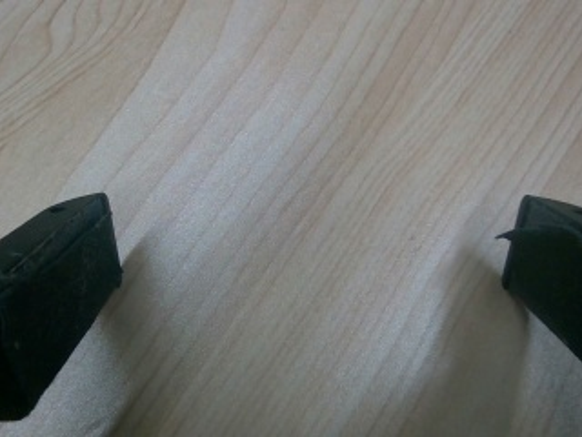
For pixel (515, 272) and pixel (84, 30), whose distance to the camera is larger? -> Pixel (84, 30).
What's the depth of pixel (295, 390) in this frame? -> 8.6 centimeters.
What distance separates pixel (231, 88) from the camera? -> 11.7 centimeters.
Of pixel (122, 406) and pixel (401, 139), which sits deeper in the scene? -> Pixel (401, 139).
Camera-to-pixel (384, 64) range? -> 12.2 centimeters.
